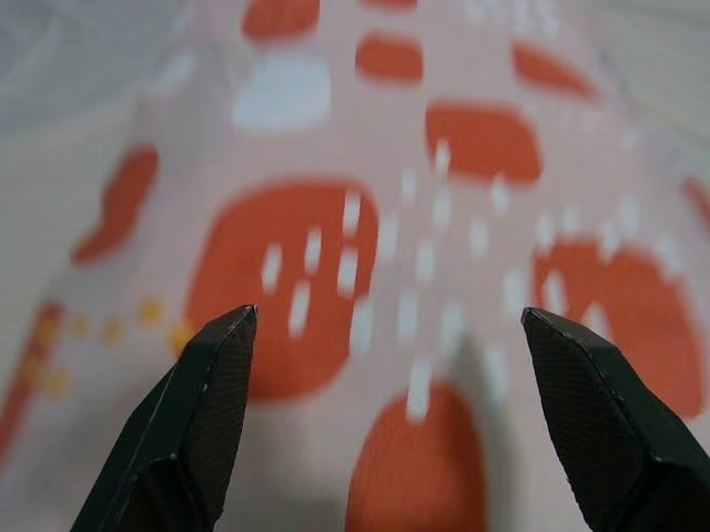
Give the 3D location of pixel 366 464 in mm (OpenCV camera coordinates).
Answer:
(3, 56, 124)

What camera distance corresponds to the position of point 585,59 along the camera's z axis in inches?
9.12

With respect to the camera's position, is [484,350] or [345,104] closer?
[484,350]

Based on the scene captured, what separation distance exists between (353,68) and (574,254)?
12.7cm

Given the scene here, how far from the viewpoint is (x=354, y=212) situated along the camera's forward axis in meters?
0.17

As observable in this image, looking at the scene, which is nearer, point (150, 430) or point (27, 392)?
point (150, 430)

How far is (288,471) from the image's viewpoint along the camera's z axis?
121 mm

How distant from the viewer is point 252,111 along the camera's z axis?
0.19m

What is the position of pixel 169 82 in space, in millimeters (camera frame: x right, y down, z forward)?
(-88, -85, 213)

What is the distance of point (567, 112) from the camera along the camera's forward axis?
20.3 cm

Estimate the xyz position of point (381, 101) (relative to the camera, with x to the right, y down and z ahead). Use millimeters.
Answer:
(11, -69, 195)

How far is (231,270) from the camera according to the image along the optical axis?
0.15 metres

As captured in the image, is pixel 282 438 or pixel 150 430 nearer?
pixel 150 430

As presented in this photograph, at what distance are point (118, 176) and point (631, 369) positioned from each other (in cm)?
18.4

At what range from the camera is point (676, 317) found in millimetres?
151

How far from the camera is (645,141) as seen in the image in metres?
0.20

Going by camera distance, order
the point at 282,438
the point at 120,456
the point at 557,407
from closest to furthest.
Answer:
the point at 120,456 → the point at 557,407 → the point at 282,438

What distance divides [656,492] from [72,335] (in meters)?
0.16

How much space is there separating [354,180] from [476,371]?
82mm

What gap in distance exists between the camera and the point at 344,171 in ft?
0.57

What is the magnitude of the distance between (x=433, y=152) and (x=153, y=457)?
0.492ft

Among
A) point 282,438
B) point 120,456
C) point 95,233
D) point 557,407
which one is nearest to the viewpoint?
point 120,456

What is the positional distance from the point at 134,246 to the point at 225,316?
0.08 meters
